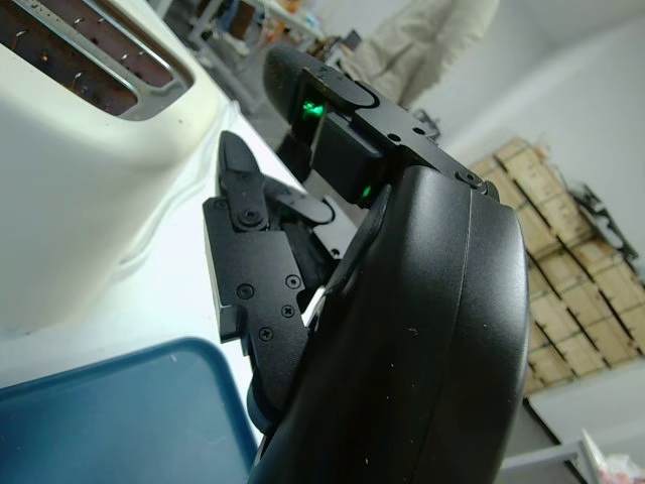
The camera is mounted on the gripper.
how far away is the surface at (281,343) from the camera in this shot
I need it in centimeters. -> 7.2 cm
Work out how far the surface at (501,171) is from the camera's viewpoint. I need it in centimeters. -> 288.3 cm
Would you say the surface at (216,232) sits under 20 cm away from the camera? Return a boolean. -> true
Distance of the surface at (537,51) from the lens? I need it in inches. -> 117.0 in
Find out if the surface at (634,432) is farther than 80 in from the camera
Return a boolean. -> true
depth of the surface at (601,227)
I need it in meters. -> 2.543 m
